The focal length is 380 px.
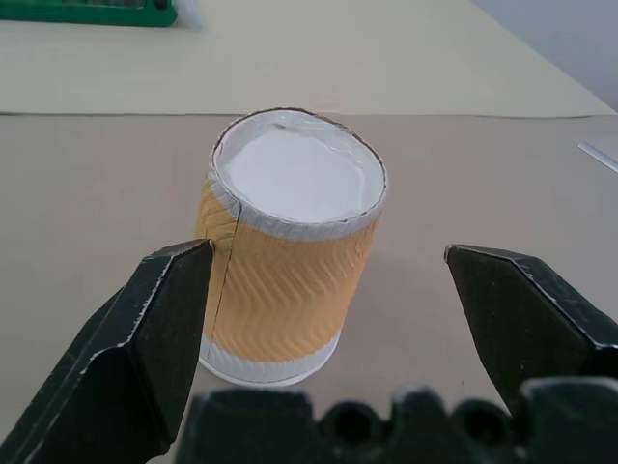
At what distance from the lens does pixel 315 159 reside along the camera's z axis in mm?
129

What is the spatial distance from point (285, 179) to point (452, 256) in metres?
0.05

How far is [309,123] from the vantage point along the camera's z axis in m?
0.14

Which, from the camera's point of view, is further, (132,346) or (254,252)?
(254,252)

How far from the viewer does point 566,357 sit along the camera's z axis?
0.06 m

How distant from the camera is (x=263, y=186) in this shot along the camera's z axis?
0.11 meters

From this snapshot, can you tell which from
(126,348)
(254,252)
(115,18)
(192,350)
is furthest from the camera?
(115,18)

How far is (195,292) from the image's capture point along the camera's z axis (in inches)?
3.28

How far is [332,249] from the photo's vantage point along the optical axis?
0.361ft

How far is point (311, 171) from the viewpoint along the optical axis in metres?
0.12

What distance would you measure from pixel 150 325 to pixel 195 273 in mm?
24

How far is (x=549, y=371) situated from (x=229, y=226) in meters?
0.08

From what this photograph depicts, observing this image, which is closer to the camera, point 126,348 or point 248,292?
point 126,348

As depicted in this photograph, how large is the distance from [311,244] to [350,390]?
7.0cm

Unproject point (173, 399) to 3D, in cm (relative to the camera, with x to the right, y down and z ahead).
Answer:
(-2.3, 3.0, 6.7)

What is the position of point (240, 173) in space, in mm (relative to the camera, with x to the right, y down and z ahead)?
(-19, -18, 114)

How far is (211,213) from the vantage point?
11.0 centimetres

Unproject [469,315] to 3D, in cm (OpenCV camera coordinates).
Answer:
(4.0, 2.0, 9.2)

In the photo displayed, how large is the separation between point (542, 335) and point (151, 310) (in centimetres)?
6.7

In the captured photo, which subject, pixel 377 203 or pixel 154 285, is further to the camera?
pixel 377 203

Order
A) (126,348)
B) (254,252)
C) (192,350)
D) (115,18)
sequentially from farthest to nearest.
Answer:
(115,18) > (254,252) > (192,350) > (126,348)

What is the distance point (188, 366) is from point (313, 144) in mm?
88

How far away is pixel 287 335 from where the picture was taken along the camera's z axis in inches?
4.94
